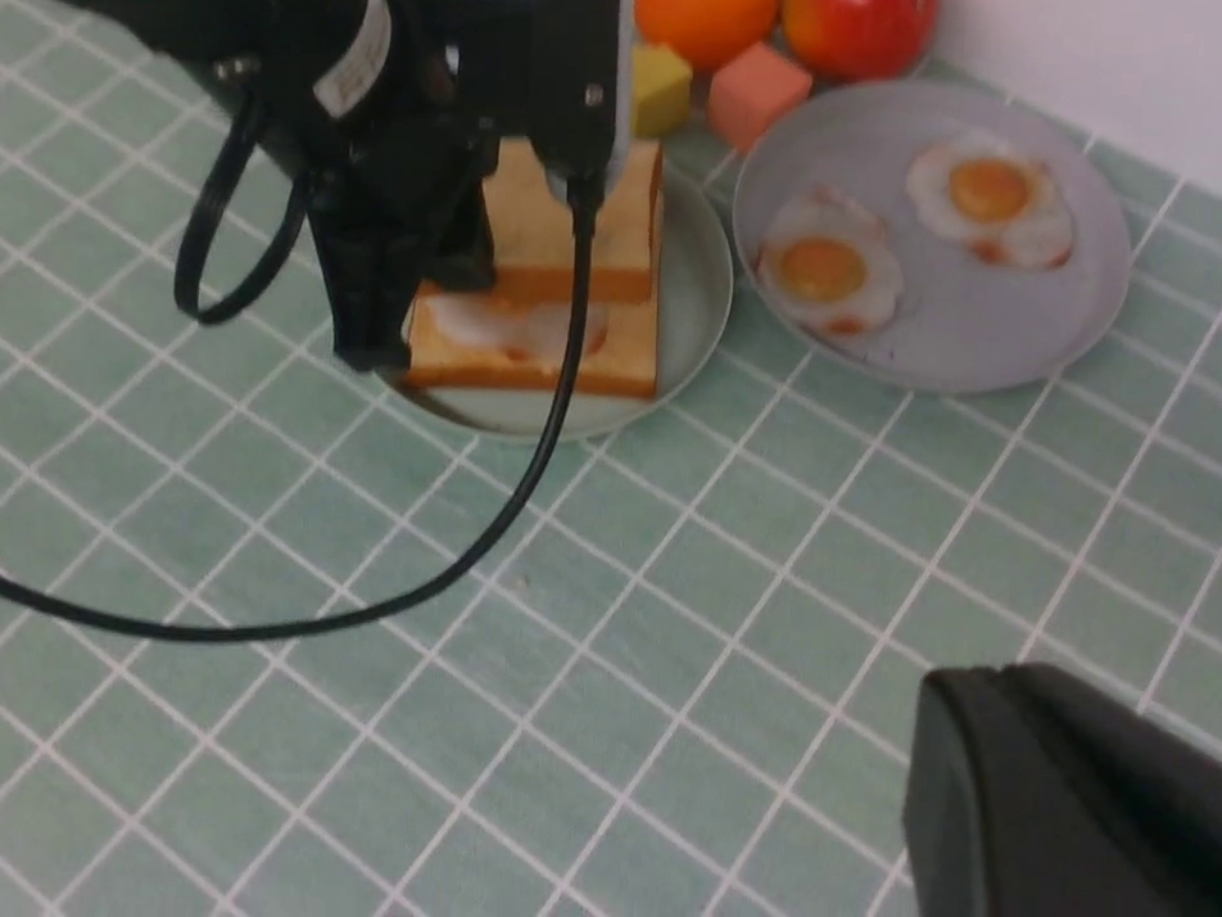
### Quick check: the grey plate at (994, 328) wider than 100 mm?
Yes.

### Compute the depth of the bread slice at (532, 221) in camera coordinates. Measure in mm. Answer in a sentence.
The range from the camera to the bread slice at (532, 221) is 507 mm.

